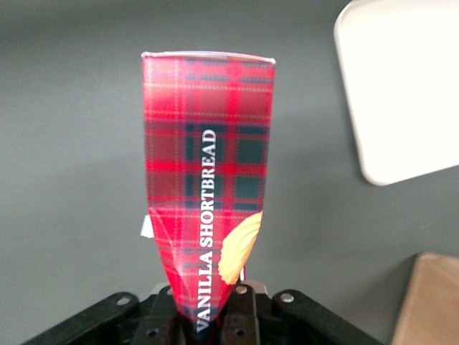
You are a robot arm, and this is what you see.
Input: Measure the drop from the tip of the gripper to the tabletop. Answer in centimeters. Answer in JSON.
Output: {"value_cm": 27.4}
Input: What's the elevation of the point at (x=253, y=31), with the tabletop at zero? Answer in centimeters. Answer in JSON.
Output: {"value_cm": 0.0}
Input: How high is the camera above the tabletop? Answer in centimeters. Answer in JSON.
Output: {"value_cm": 42.4}
